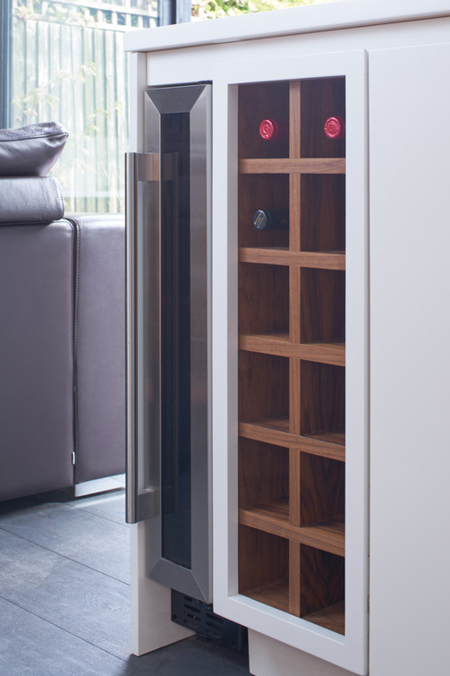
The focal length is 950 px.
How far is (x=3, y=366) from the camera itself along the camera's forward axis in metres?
2.29

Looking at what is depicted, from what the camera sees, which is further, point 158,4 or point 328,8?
point 158,4

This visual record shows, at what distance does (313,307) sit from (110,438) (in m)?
1.24

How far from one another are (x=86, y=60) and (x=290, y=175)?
109 inches

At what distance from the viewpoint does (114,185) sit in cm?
380

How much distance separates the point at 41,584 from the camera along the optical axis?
1.89m

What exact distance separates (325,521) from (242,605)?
0.58 feet

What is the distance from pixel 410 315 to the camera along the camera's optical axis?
114 centimetres

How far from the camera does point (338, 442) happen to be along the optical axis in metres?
1.32

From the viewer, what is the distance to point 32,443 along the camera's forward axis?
2326 mm

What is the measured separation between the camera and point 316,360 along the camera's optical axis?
4.27 feet

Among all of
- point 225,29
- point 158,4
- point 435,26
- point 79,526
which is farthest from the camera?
point 158,4

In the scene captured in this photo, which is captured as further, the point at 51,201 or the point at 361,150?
the point at 51,201

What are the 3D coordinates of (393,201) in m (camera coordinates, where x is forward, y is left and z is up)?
(1.14, -0.20, 0.17)

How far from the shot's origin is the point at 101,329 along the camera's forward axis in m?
2.45

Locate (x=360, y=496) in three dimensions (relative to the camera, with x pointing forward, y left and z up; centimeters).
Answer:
(121, -17, -20)

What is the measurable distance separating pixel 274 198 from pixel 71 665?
2.69 feet

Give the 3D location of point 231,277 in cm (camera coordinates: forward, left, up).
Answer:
(138, -1, 9)

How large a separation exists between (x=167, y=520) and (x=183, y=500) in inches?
2.2

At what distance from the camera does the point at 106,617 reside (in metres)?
1.73

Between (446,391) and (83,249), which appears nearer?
(446,391)

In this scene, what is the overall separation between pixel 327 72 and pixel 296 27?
0.29 feet

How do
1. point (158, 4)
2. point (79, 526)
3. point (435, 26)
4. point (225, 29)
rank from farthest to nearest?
point (158, 4) → point (79, 526) → point (225, 29) → point (435, 26)
